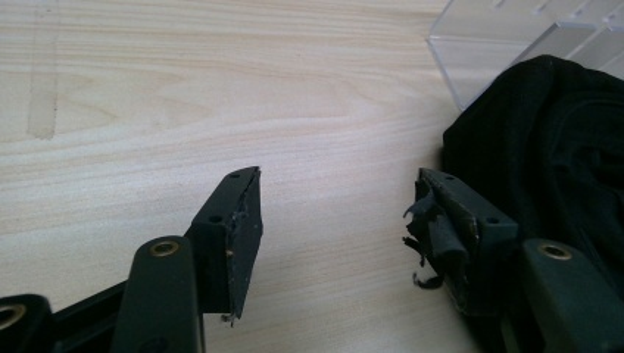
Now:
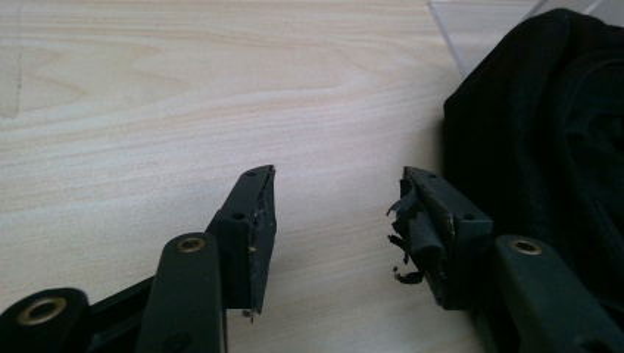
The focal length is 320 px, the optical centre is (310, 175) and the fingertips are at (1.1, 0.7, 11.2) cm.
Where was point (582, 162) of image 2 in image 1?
[567, 192]
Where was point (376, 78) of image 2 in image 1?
[380, 108]
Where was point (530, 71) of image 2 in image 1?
[521, 111]
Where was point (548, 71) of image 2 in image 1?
[536, 110]
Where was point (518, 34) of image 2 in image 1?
[510, 77]
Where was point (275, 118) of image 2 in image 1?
[290, 144]
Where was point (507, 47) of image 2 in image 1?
[500, 89]
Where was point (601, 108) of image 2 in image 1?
[582, 141]
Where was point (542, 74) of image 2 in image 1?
[531, 113]
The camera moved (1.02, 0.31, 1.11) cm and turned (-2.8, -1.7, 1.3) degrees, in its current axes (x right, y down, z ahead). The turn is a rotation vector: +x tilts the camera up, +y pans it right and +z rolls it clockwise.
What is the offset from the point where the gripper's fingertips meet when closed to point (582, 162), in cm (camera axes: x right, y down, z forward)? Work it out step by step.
Match in image 1: (567, 192)
Lens distortion: small
With the camera's turn undone = (567, 192) rotated by (2.8, 1.7, -1.3) degrees = (583, 170)
Shift in y = 170 - 162 = 8 px, too small to triangulate
Depth ≈ 12.1 cm
Right of the camera = (x - centre x) · depth / focal length = (582 - 310) · 12.1 / 320 = 10.3 cm
Down from the camera = (y - centre y) · depth / focal length = (162 - 175) · 12.1 / 320 = -0.5 cm
From the fingertips = (right, down, depth) - fingertips = (10.3, -0.5, 12.1) - (1.1, 0.7, 11.2) = (9.2, -1.2, 0.9) cm
Would closing now pinch that exact spot? no
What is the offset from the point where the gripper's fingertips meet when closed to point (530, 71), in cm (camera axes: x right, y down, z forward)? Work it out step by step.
Match in image 1: (521, 111)
Lens distortion: small
With the camera's turn undone = (521, 111) rotated by (2.8, 1.7, -1.3) degrees = (536, 88)
Shift in y = 88 - 71 = 17 px
Pixels from centre = 88 - 175 = -87 px
Depth = (focal length · move down - pixels from centre · move ahead) / shift = (320 · 0.31 - (-87) · 1.11) / 17 = (99.2 - (-96.57)) / 17 = 195.77 / 17 = 11.5 cm
Right of the camera = (x - centre x) · depth / focal length = (530 - 310) · 11.5 / 320 = 7.9 cm
Down from the camera = (y - centre y) · depth / focal length = (71 - 175) · 11.5 / 320 = -3.7 cm
From the fingertips = (right, down, depth) - fingertips = (7.9, -3.7, 11.5) - (1.1, 0.7, 11.2) = (6.8, -4.4, 0.3) cm
Would closing now pinch that exact spot? no
